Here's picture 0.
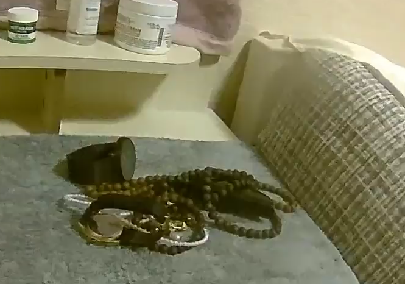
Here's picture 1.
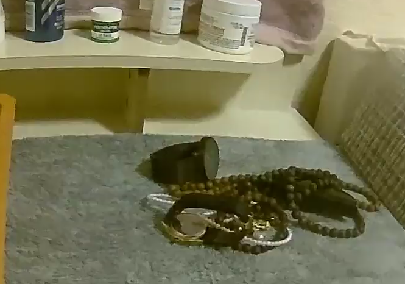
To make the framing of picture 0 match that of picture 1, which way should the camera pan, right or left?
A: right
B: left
B: left
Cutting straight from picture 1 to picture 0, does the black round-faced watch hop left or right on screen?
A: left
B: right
A: left
